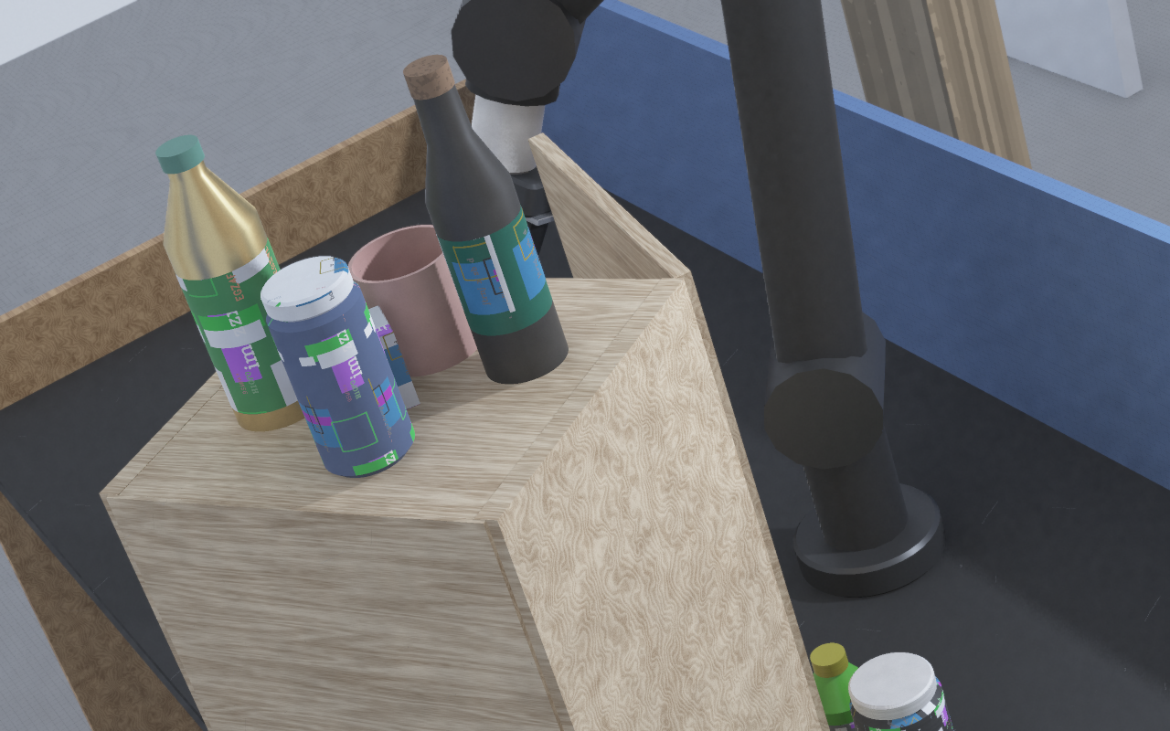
The camera is separated from the mug near (415, 298) by 5.8 feet.
The camera is separated from the bottle near (226, 284) by 5.7 feet.
The camera is separated from the jar near (898, 695) by 6.7 feet.
